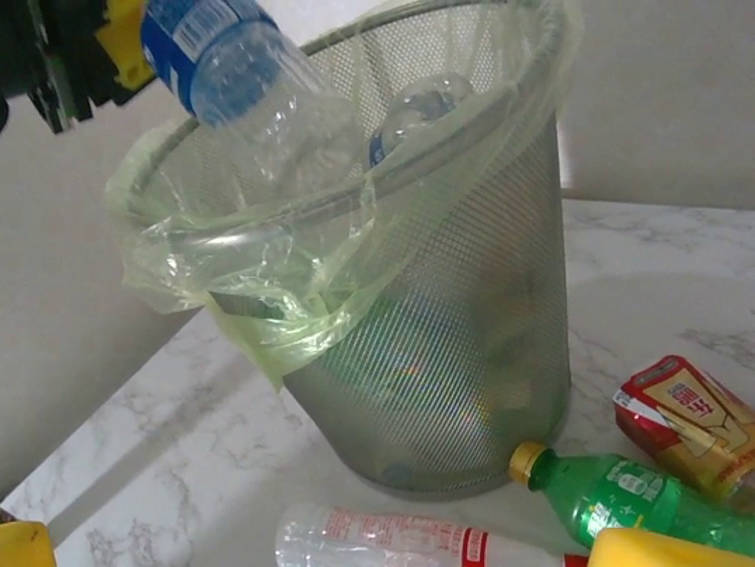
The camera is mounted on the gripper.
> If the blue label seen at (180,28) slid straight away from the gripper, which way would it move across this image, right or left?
left
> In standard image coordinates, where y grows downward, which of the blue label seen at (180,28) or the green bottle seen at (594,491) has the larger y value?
the green bottle
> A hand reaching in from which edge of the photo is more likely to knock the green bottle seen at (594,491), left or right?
right
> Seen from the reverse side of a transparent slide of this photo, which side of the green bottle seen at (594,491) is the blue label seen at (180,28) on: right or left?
right
